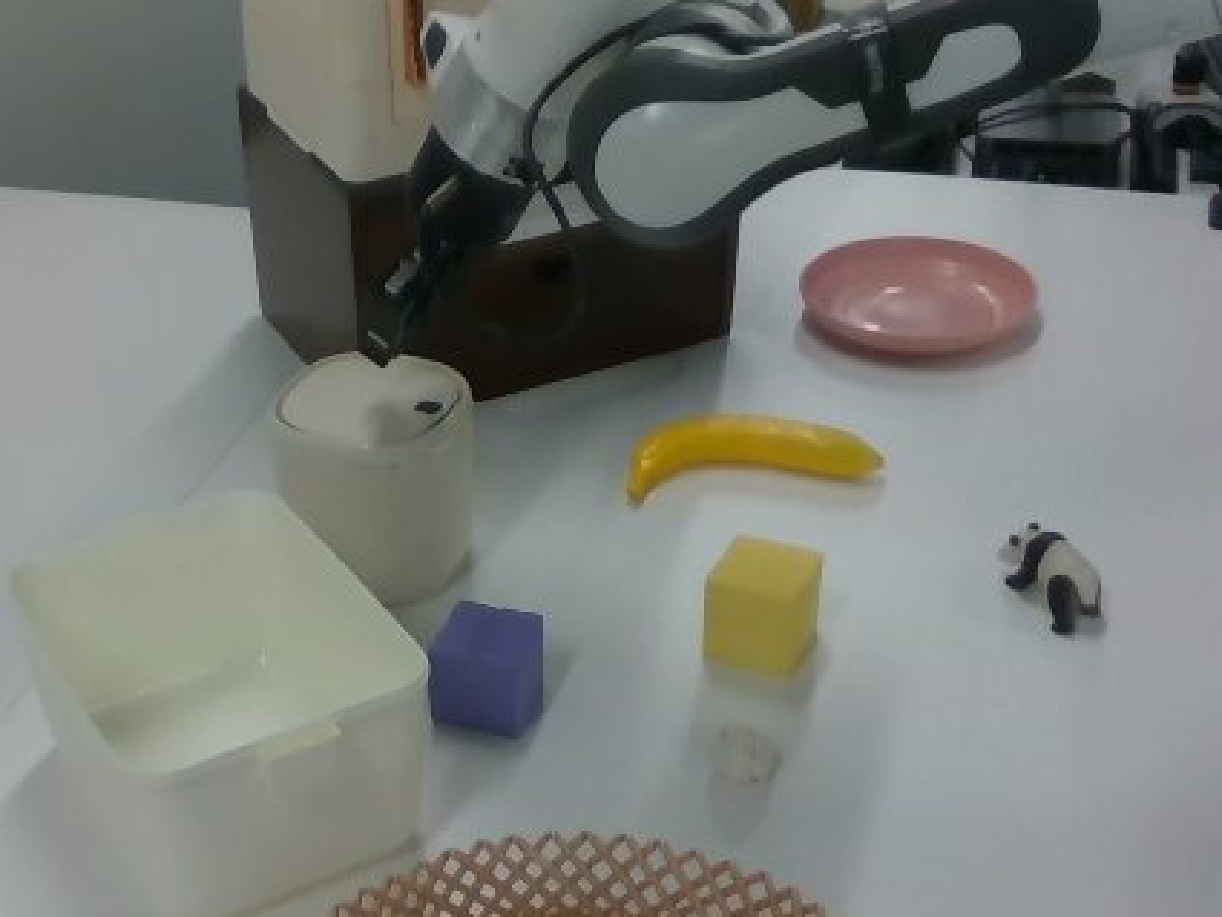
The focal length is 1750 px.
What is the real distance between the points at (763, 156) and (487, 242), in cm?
22.8
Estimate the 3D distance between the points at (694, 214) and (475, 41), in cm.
18.3
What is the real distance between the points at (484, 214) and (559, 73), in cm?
10.4
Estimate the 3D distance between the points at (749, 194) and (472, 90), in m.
0.187
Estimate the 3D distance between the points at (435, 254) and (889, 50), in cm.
31.8
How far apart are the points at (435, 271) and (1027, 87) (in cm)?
37.7
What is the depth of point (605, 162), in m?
0.897
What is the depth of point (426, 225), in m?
1.063
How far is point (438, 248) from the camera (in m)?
1.070
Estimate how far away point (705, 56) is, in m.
0.888
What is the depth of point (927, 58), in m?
0.833
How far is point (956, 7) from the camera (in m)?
0.822
